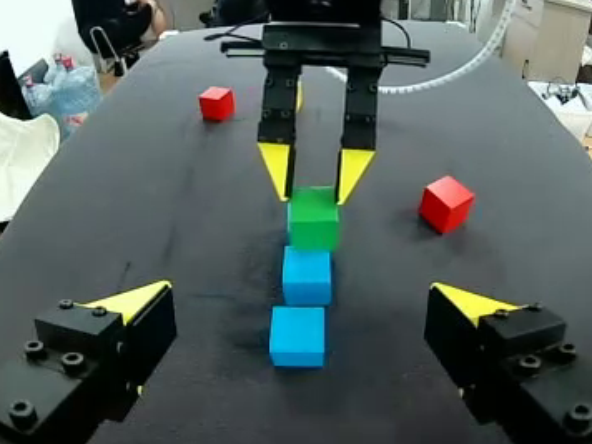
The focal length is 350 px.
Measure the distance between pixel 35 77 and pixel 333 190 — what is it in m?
2.336

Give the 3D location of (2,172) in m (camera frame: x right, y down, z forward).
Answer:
(-1.137, -0.130, 0.996)

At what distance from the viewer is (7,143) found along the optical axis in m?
1.020

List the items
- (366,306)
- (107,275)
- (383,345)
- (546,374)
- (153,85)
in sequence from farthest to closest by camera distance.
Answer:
(153,85) → (107,275) → (366,306) → (383,345) → (546,374)

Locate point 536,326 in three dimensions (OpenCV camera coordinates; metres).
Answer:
(0.056, 0.027, 0.066)

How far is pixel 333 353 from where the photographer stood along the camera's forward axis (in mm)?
214

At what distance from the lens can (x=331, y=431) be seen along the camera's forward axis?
179 mm

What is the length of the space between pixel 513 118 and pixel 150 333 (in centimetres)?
45.6

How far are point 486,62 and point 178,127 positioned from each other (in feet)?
1.656

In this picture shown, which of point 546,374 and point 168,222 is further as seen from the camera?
point 168,222

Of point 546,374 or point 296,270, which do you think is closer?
point 546,374

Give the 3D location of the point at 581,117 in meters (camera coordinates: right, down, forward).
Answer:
(1.541, -0.480, 1.358)

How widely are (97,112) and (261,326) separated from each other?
422mm

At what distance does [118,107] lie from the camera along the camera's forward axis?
1.482 ft

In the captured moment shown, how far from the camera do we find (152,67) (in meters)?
0.549

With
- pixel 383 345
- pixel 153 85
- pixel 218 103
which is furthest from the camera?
pixel 153 85

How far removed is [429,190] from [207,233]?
0.185 m

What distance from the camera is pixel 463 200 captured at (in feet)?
0.826

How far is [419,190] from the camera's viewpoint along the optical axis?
1.004 ft

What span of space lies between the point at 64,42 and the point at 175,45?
2.201 metres

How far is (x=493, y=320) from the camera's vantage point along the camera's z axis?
0.243ft

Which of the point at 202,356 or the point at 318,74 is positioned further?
the point at 318,74

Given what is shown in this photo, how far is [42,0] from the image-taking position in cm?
158.9
